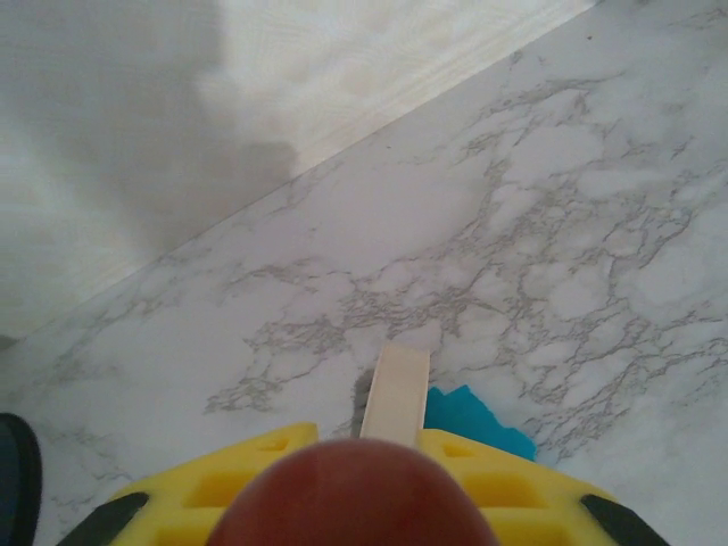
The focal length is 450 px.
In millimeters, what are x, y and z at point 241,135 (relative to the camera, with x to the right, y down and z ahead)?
(-92, -107, 338)

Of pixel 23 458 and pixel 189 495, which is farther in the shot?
pixel 23 458

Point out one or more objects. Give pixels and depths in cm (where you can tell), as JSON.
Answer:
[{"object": "table", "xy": [546, 228], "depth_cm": 26.0}, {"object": "cream flat blade", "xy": [396, 393]}]

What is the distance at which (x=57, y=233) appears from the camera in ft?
1.212

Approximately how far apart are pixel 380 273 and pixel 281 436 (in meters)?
0.217

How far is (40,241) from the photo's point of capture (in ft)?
1.223

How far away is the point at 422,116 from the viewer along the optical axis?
0.347 metres

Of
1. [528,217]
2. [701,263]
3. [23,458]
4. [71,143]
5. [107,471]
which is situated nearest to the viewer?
[701,263]

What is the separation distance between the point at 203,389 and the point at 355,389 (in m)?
0.125

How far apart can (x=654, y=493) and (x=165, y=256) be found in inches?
15.81

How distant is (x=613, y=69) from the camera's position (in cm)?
28.7

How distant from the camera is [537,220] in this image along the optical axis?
0.265m

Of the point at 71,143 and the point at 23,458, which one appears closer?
the point at 71,143

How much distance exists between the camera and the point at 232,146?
34.3cm

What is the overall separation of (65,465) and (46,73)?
11.45 inches

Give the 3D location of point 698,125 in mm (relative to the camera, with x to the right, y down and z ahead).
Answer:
(186, -84, 246)

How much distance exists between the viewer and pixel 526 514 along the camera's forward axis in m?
0.060

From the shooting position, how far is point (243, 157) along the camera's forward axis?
354mm
